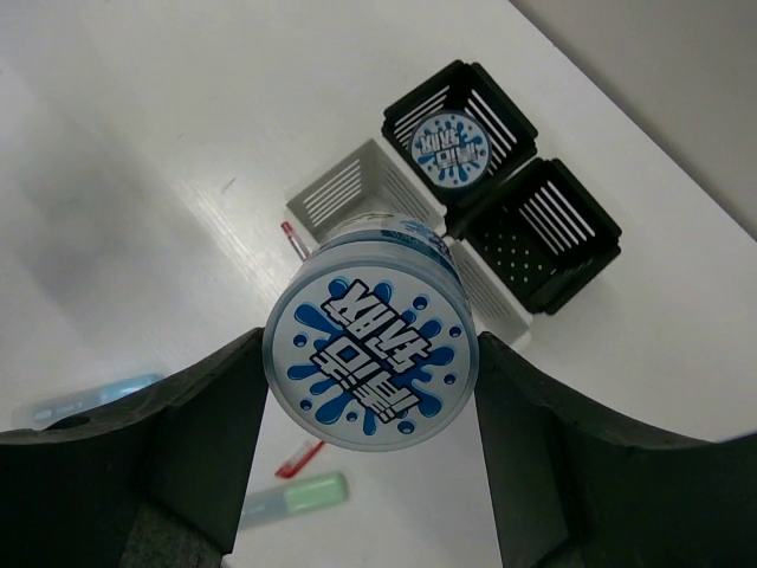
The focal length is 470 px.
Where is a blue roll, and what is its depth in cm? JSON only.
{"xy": [371, 355], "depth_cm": 13.2}
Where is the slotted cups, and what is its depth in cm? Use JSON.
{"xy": [337, 189], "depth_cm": 34.1}
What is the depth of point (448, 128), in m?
0.349
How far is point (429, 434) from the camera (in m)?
0.140
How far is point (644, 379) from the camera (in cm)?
40.1
